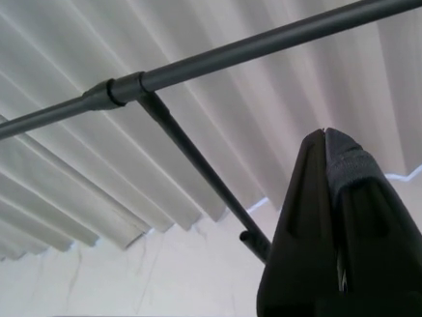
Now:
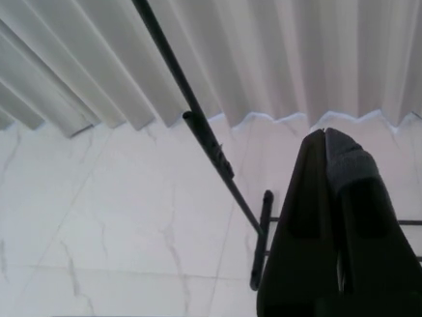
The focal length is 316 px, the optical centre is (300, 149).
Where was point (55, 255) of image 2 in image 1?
out of view
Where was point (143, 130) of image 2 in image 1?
[192, 229]
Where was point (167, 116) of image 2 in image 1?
[213, 211]
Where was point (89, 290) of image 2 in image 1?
out of view
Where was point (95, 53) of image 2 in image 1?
[139, 167]
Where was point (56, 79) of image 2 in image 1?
[108, 197]
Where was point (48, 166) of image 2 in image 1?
[108, 283]
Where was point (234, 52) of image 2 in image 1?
[268, 139]
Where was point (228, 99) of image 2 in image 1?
[270, 183]
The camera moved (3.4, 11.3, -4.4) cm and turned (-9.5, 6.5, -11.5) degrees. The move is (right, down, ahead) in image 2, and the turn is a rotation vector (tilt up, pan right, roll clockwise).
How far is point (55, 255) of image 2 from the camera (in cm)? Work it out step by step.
Match in image 1: out of view, so can't triangulate
Depth by eye ≈ 133.0 cm
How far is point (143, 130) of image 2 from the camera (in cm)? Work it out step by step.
Match in image 1: (192, 229)
Lens distortion: small
With the camera's turn undone = (192, 229) rotated by (9.5, -6.5, 11.5) degrees = (144, 151)
Disparity in y = 151 − 130 = 21 px
Pixels from centre = 151 − 149 = 2 px
Depth = (focal length × move down − pixels from centre × move ahead) ÷ disparity = (316 × 11.3 − 2 × (-4.4)) ÷ 21 = (3570.8 − (-8.8)) ÷ 21 = 3579.6 ÷ 21 = 170.5 cm
